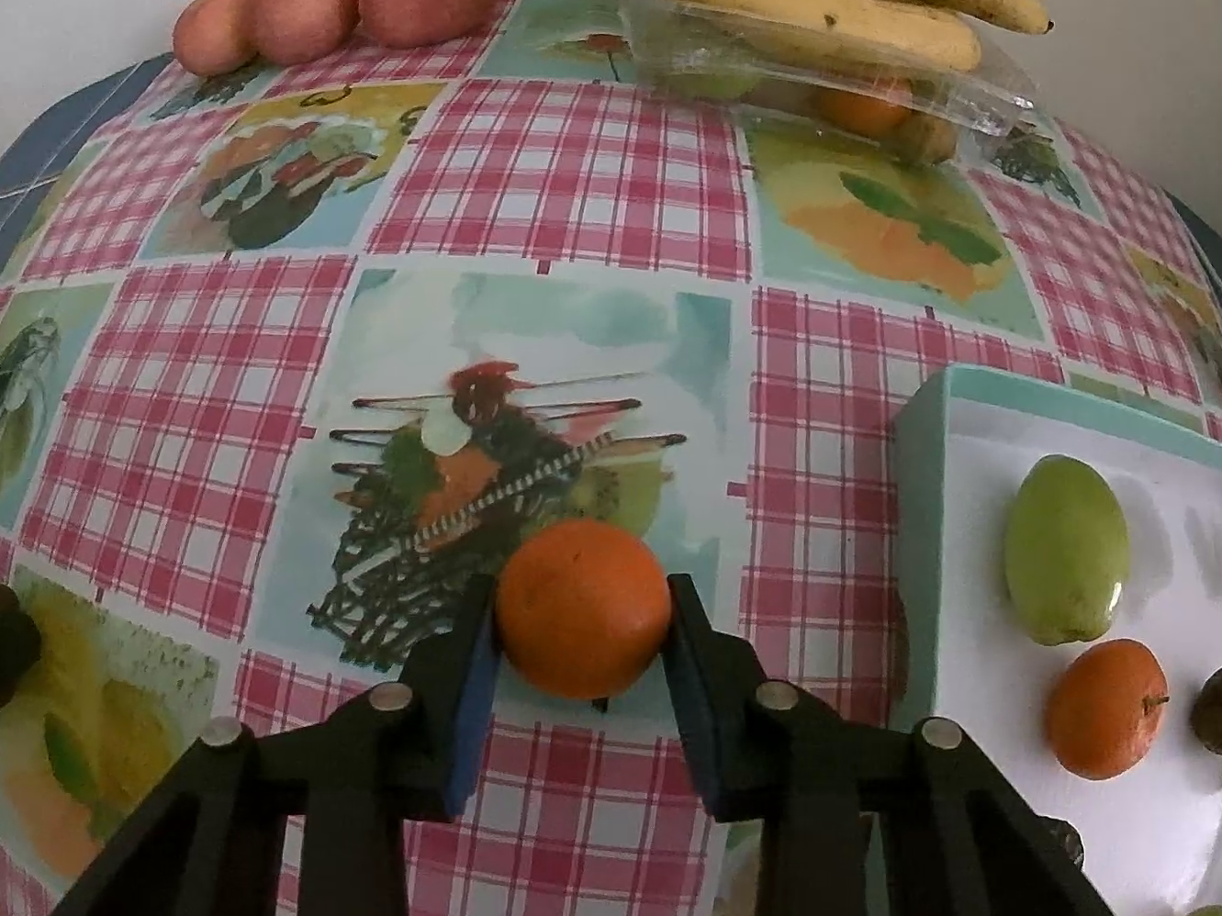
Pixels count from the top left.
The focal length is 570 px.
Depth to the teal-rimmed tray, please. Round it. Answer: I'd estimate 0.11 metres.
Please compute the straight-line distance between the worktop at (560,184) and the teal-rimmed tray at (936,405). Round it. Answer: Estimated: 0.13 metres.
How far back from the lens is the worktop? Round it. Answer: I'd say 0.17 metres.
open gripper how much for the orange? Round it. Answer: Around 0.03 metres, I'd say.
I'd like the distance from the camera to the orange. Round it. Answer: The orange sits about 0.09 metres away.
